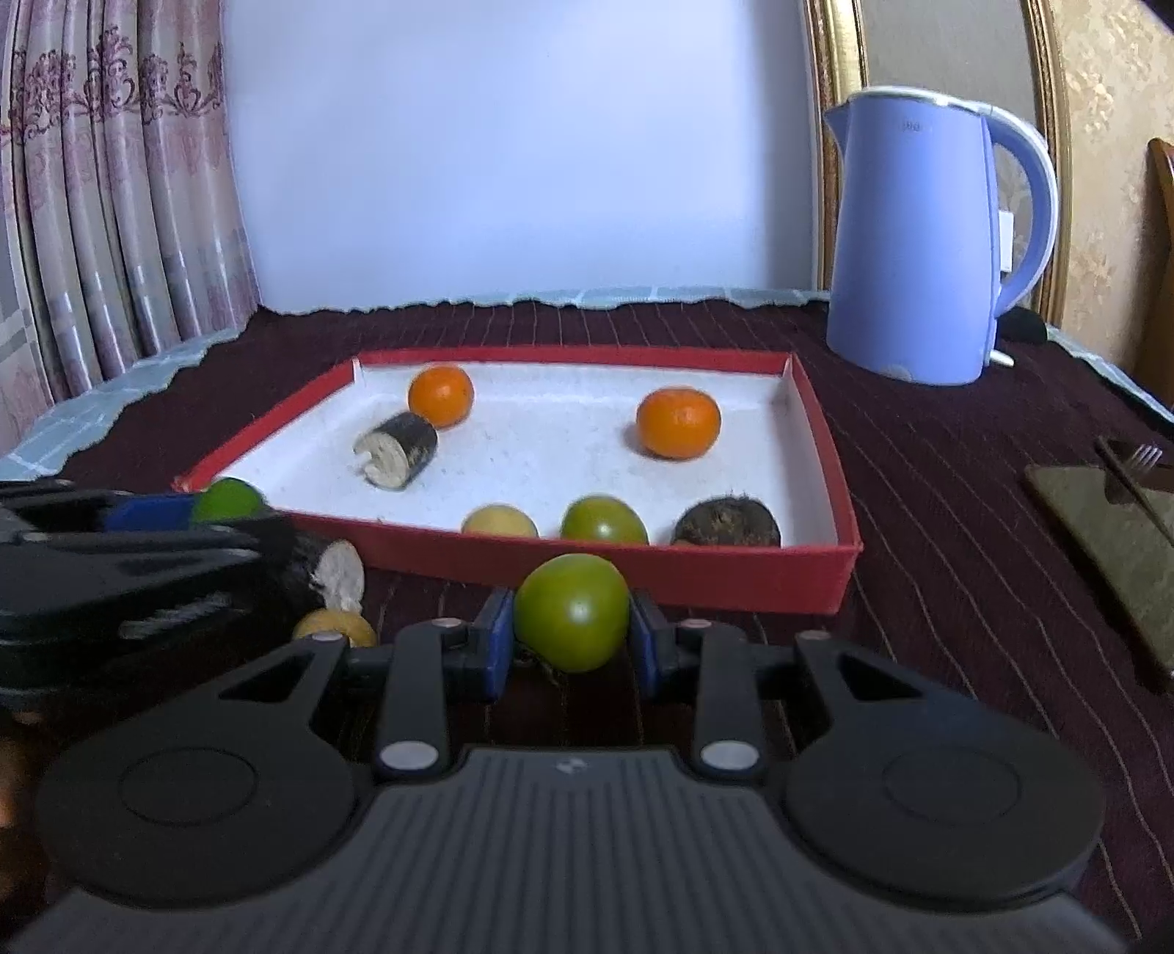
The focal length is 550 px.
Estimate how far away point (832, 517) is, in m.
0.20
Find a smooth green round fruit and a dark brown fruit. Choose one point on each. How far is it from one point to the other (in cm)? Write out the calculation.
Smooth green round fruit: at (571, 611), depth ~ 12.5 cm
Dark brown fruit: at (727, 523), depth ~ 20.0 cm
Offset across the image ~ 6.0 cm
Depth offset = 20.0 - 12.5 = 7.5 cm
Total distance = sqrt(offset across the image**2 + depth offset**2) = sqrt(6.0**2 + 7.5**2) = 9.6 cm
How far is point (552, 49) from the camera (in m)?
0.71
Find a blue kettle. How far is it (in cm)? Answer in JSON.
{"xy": [932, 243], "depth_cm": 32.1}
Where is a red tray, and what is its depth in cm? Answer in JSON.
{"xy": [822, 448], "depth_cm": 23.7}
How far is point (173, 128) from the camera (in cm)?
80.5
